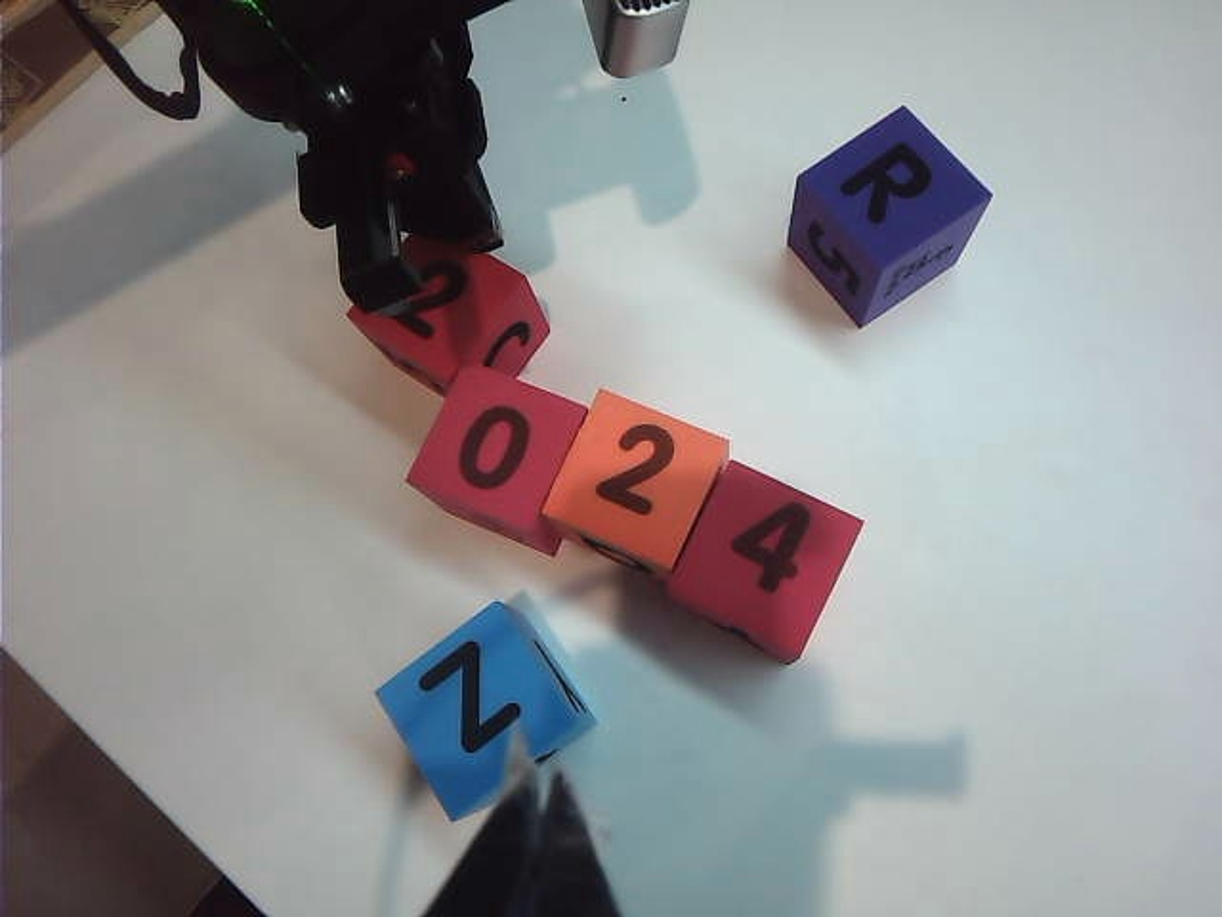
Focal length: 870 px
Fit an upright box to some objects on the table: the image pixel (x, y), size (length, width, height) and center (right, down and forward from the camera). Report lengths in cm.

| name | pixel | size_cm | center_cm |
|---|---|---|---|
| blue cube | [890, 211] | [5.5, 5.4, 5.1] | [10.7, -9.0, 34.5] |

